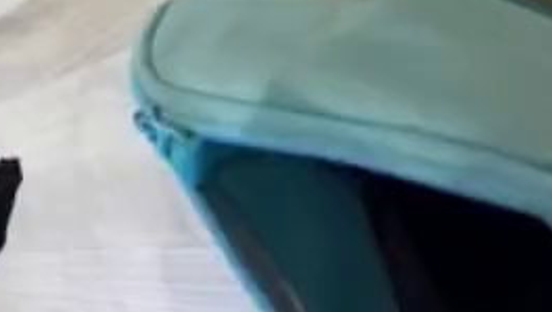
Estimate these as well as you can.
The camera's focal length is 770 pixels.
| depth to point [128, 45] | 35 centimeters |
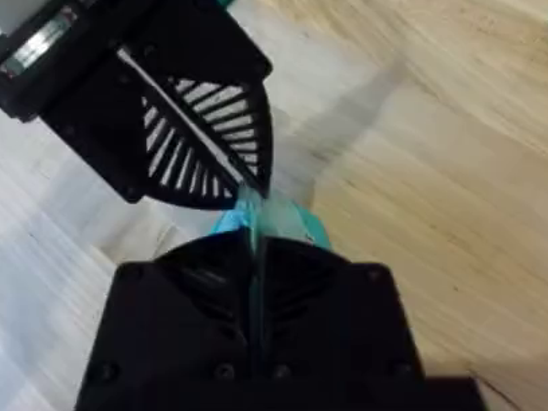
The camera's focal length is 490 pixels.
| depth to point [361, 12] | 38 centimeters |
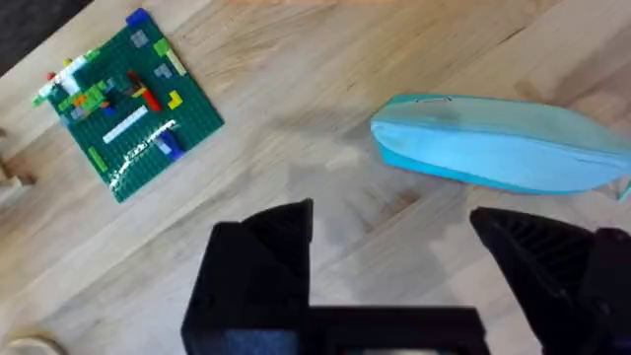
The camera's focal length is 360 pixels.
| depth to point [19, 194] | 44 centimeters |
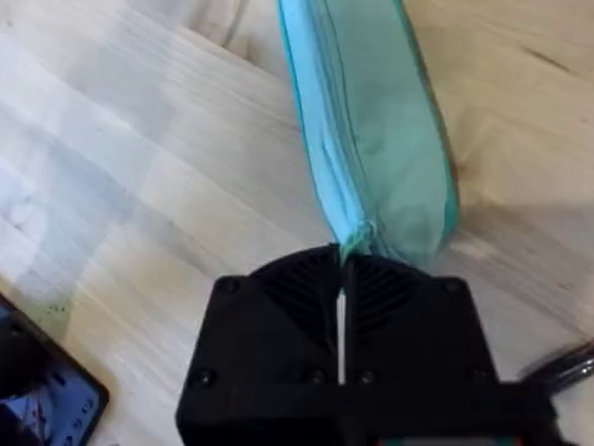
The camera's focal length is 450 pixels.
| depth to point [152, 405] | 37 centimeters |
